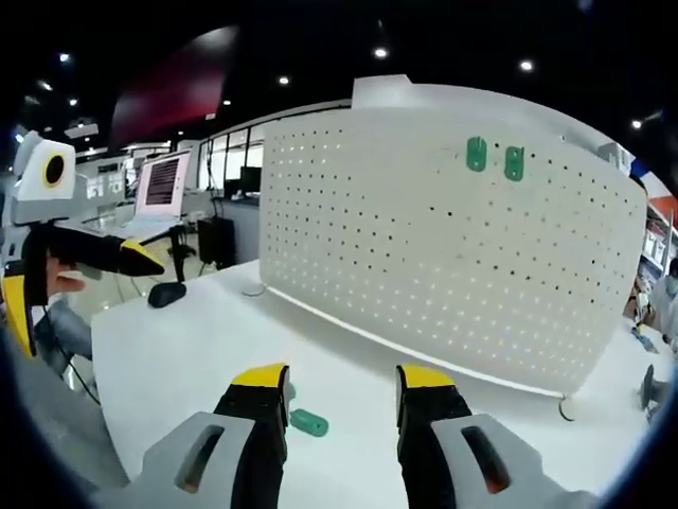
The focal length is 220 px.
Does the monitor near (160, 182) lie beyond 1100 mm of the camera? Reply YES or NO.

NO

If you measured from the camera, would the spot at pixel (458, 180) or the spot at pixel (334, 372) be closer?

spot at pixel (458, 180)

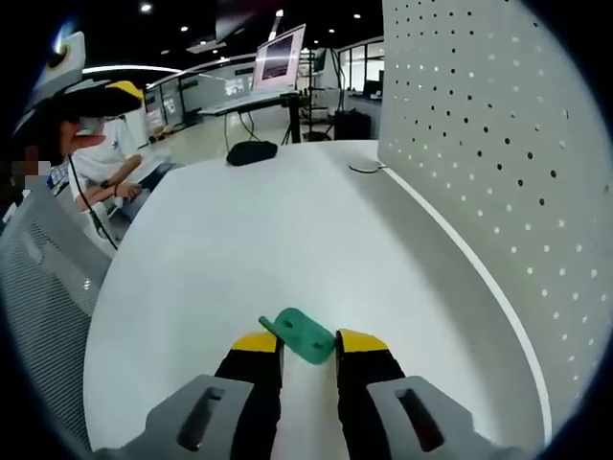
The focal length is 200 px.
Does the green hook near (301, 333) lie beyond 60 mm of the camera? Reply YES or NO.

YES

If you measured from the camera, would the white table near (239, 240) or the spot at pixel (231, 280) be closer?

spot at pixel (231, 280)

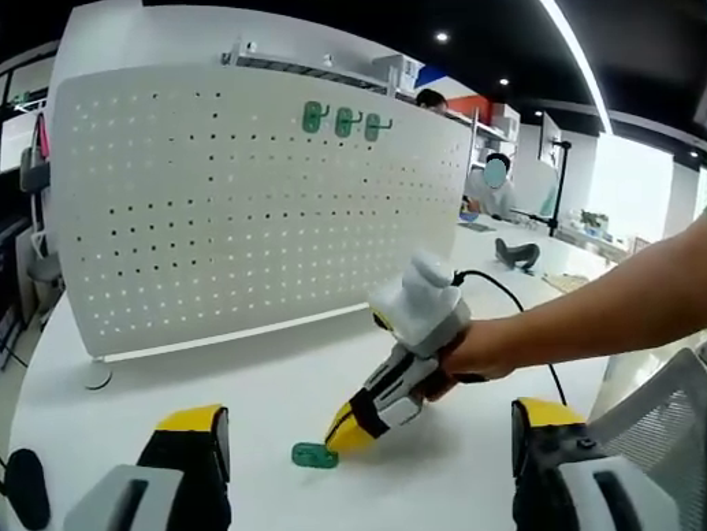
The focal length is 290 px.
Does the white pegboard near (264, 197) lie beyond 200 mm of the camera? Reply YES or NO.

YES

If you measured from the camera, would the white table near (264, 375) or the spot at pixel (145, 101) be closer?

spot at pixel (145, 101)

